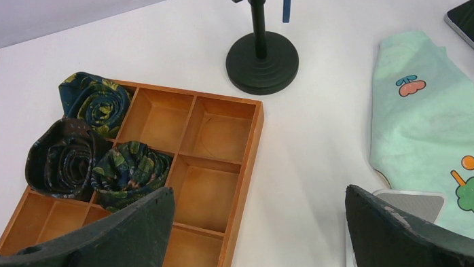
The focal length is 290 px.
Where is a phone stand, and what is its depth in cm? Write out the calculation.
Pixel: (263, 54)
Edge pixels: (234, 43), (291, 43)
Span in the image = 291 - 234 = 57 px
True span: about 8.8 cm
Depth = focal length * true span / span in the image = 290 * 8.8 / 57 = 44.8 cm
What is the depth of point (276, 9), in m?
0.499
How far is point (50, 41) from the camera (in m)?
0.507
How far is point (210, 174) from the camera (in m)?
0.392
